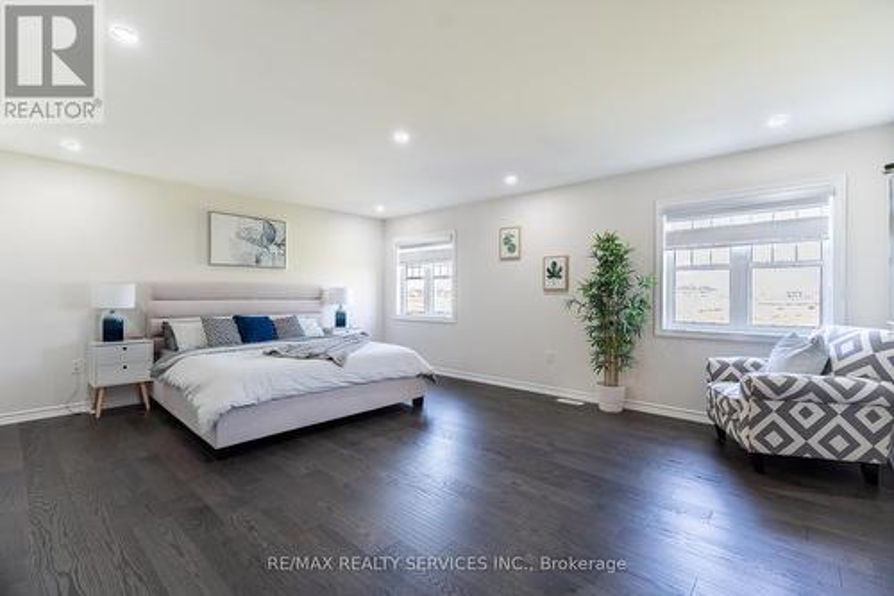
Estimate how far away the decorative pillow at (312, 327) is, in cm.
525.6
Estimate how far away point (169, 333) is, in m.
4.361
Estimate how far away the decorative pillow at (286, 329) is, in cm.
500.4
